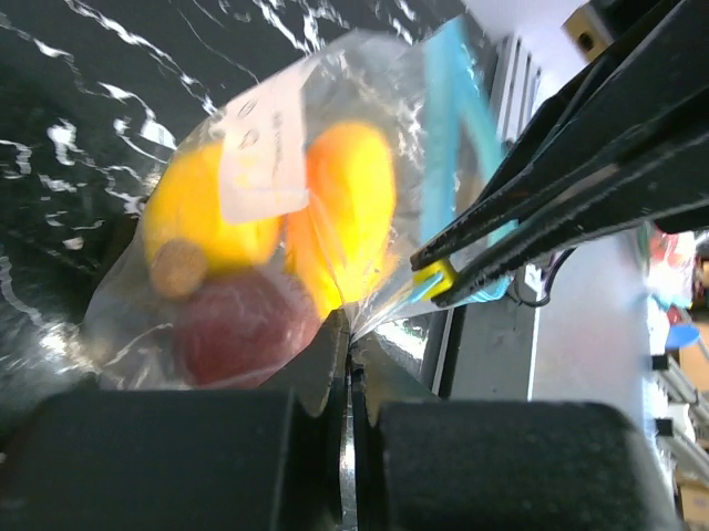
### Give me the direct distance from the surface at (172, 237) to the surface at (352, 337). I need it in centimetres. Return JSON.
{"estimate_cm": 9.3}

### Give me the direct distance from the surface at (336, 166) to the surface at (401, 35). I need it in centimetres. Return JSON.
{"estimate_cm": 34.5}

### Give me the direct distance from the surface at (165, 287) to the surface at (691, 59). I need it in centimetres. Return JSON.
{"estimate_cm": 17.5}

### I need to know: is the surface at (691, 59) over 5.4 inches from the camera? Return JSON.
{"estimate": false}

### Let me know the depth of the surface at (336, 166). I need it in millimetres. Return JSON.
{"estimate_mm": 157}

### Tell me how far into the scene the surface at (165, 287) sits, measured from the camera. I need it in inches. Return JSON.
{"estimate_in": 6.8}

